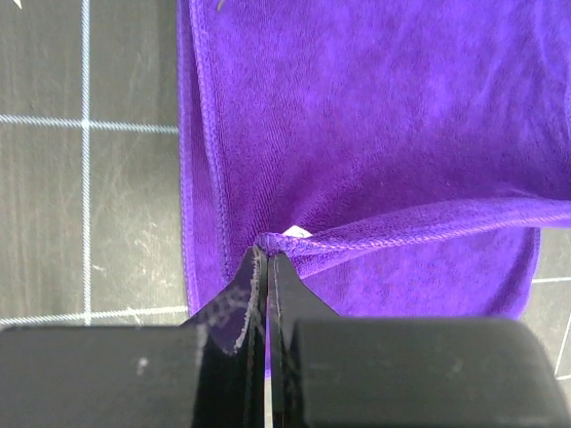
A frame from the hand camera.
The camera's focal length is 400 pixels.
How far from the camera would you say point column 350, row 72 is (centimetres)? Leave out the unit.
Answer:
24.2
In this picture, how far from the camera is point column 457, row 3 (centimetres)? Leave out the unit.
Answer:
26.0
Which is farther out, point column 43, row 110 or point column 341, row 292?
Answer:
point column 341, row 292
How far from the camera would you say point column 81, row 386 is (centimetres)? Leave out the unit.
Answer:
3.1
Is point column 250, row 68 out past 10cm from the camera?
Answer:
yes
